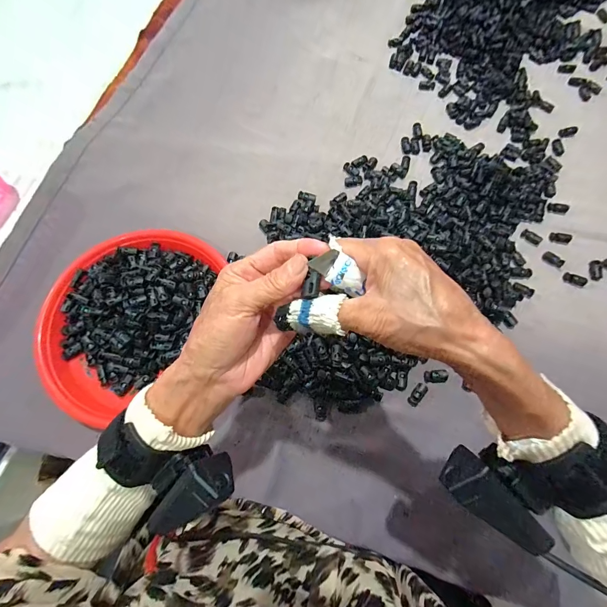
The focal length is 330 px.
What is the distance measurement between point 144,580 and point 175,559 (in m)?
0.035

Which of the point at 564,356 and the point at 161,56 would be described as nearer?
the point at 564,356

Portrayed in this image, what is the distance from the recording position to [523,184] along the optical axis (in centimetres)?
50.7

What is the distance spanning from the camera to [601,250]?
1.578ft

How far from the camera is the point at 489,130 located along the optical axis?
1.831 feet

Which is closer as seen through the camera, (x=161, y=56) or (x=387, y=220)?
(x=387, y=220)

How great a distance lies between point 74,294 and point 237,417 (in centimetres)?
27.3

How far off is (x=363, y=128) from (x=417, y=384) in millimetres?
422

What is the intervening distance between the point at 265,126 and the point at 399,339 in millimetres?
516

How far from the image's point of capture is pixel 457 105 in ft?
1.875

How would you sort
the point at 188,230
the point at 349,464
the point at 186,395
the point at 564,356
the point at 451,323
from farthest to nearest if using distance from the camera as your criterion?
the point at 188,230
the point at 564,356
the point at 349,464
the point at 186,395
the point at 451,323

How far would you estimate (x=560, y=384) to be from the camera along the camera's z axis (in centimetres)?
44.1

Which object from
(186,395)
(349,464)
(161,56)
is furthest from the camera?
(161,56)

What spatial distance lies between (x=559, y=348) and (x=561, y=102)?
0.434 metres

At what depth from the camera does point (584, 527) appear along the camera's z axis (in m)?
0.191

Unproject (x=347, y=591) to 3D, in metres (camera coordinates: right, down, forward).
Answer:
(0.038, 0.252, 0.291)

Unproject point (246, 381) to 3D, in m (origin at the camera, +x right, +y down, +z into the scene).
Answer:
(-0.040, 0.054, 0.231)

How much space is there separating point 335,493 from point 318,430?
0.070 metres

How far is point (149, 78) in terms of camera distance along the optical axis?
1.920ft

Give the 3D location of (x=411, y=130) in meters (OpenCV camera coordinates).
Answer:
(0.180, -0.289, 0.554)

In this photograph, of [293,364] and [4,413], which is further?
[4,413]

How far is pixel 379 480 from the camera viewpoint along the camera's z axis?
0.388 meters

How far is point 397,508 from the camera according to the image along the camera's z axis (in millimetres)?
381
